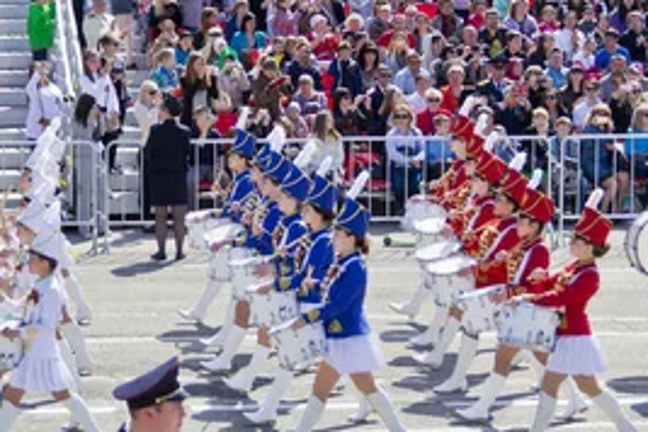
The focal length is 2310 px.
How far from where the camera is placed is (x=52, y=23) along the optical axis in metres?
27.5

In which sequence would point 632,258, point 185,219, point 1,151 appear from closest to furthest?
point 632,258
point 185,219
point 1,151

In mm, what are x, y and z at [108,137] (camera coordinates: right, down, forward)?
(-2289, -836, 24471)

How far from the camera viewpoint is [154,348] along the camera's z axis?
62.0ft

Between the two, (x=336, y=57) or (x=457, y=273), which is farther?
(x=336, y=57)

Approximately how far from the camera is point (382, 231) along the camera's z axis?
24.7m

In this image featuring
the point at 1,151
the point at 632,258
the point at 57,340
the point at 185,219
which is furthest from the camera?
the point at 1,151

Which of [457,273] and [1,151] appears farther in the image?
[1,151]

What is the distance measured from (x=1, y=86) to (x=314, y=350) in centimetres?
1360

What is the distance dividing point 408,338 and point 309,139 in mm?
3252

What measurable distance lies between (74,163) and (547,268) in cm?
949

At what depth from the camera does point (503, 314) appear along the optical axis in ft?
52.5

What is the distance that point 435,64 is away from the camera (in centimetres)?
2702

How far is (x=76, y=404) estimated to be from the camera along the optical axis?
14.8 meters

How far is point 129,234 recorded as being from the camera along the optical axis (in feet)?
81.2

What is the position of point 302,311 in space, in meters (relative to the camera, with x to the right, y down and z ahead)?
(-0.14, 0.63, 15.14)

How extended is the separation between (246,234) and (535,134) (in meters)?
7.20

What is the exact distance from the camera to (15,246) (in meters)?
17.7

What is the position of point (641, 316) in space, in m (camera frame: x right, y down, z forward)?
(2.81, 0.89, 20.74)

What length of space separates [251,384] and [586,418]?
2.51 m

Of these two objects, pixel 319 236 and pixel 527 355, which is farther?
pixel 527 355

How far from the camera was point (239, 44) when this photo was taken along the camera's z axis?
90.0 feet

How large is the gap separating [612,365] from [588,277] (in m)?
3.39
